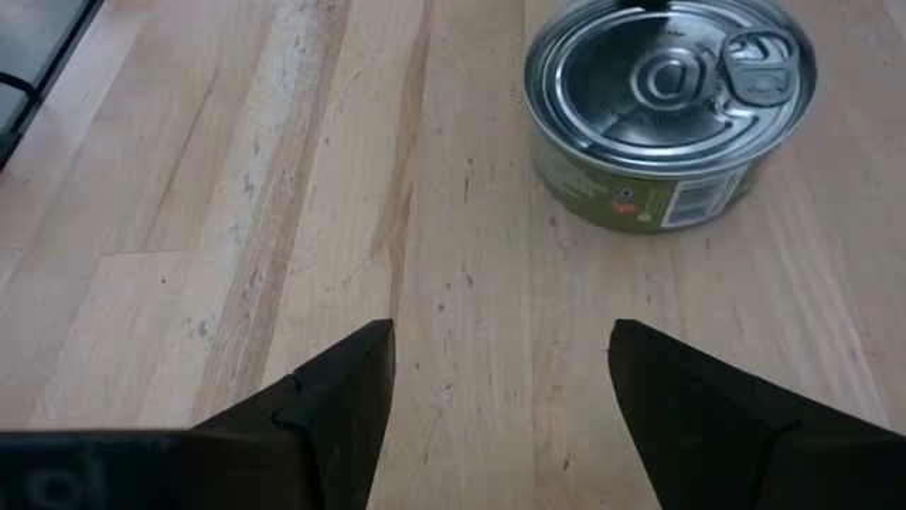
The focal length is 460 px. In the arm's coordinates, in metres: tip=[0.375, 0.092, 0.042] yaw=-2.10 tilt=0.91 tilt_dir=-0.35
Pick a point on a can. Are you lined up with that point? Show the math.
Can: at (671, 85)
Spot straight below the gripper: (517, 379)
Offset right in the image ≈ 0.055 m
Offset up in the image ≈ 0.074 m
Image right, in the arm's axes = (cos(yaw), sin(yaw)) = (cos(-2.10), sin(-2.10)) = (-0.505, -0.863)
Image up, in the arm's axes = (-sin(yaw), cos(yaw)) = (0.863, -0.505)
Move = offset right × image right + offset up × image up = 0.055 × (-0.505, -0.863) + 0.074 × (0.863, -0.505) = (0.036, -0.085) m
New position = tip + move = (0.375, 0.092) + (0.036, -0.085) = (0.411, 0.007) m
Distance to move = √(0.036² + (-0.085)²) = 0.092 m
Lined up (within 0.02 m)? 0.092 ≥ 0.02, so no
